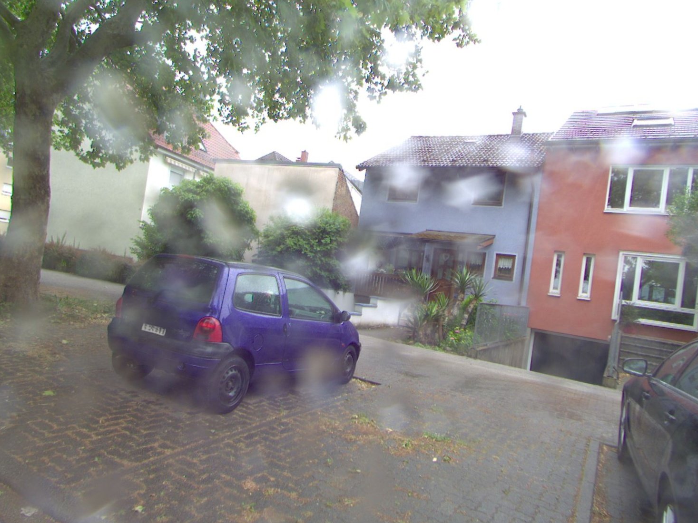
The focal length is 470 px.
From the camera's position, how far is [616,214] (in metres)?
15.0

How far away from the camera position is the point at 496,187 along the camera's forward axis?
1975cm

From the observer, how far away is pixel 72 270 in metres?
18.1

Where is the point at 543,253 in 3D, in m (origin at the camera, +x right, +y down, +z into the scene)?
(6.58, -0.25, 15.99)

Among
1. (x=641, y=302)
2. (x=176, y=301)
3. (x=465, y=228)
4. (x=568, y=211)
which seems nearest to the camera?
(x=176, y=301)

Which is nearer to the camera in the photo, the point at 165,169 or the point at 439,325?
the point at 439,325

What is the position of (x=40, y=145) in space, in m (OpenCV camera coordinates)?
(-5.13, -1.85, 7.77)

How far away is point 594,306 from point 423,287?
637 cm

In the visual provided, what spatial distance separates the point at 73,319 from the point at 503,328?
10.1 m

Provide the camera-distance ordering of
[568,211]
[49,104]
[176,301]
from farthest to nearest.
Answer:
1. [568,211]
2. [49,104]
3. [176,301]

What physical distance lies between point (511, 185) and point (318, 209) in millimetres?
7516

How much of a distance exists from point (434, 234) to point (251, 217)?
23.4 ft

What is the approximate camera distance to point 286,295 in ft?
17.4

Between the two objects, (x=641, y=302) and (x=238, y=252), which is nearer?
(x=641, y=302)

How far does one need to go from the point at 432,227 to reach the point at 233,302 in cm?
1431

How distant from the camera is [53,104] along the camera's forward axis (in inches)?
313

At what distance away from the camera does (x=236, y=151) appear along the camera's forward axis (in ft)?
117

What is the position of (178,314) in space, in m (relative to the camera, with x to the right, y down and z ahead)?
(-1.64, 0.49, 4.49)

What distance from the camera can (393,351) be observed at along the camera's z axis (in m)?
9.78

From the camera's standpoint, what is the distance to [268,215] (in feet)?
73.9

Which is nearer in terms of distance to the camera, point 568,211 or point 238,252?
point 568,211

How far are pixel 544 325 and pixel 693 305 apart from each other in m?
4.10

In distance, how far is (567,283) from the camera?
15509mm
